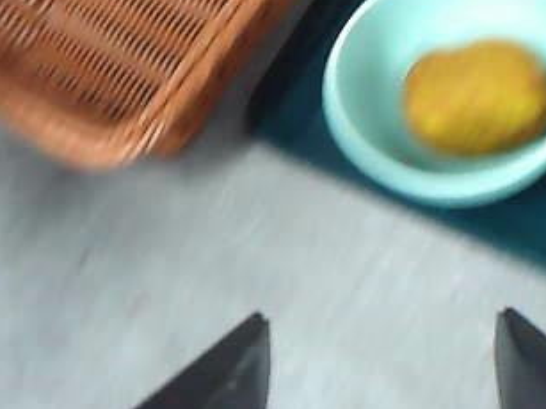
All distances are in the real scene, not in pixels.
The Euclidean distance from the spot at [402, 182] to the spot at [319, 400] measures eleven centimetres.
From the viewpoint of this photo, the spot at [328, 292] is thirty-nine centimetres away.
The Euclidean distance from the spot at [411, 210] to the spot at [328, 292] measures six centimetres.
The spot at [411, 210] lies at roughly thirty-nine centimetres from the camera.
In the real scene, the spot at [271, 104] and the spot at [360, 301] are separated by twelve centimetres, point to point.
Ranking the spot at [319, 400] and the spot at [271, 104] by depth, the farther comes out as the spot at [271, 104].
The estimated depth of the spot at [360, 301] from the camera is thirty-eight centimetres.
